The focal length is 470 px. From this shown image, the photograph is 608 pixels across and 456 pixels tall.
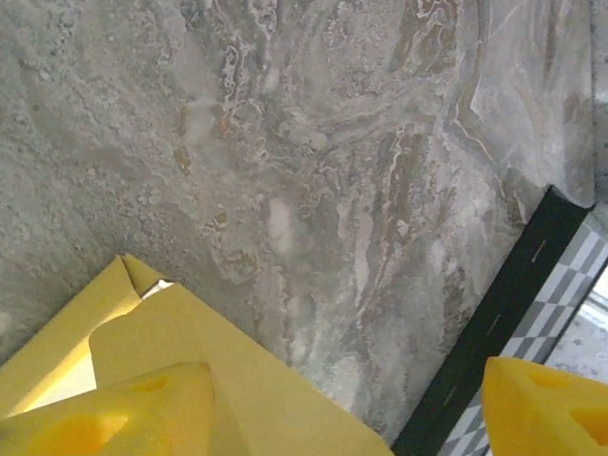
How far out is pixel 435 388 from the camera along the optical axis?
0.450 m

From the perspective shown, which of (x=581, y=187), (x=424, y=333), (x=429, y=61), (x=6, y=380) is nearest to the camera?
(x=6, y=380)

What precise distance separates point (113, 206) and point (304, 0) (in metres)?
0.102

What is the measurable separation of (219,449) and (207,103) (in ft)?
0.393

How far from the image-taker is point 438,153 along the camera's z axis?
0.899ft

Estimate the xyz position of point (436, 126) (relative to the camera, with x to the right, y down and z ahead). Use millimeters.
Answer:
(76, -58, 259)

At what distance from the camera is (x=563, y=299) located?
1.523 ft

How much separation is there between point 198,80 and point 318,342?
0.185 m

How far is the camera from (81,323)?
0.157m

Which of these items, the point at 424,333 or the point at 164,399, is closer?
the point at 164,399

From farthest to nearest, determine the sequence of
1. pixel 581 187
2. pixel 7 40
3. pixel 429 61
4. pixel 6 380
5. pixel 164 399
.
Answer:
1. pixel 581 187
2. pixel 429 61
3. pixel 6 380
4. pixel 7 40
5. pixel 164 399

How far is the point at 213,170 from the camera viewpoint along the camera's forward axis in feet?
0.608

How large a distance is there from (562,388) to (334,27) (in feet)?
0.521

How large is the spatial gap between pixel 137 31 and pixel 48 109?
3.5cm

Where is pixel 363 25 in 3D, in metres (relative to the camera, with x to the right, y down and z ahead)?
(0.026, -0.086, 0.194)

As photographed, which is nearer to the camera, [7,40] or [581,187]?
[7,40]

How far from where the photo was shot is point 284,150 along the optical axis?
202 millimetres

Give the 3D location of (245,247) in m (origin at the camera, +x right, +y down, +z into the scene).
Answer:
(-0.026, 0.009, 0.216)

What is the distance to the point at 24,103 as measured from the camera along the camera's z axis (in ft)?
0.447

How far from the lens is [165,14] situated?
146 mm

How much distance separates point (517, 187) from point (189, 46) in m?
0.298

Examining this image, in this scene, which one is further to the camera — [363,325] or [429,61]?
[363,325]

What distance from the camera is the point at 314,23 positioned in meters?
0.179
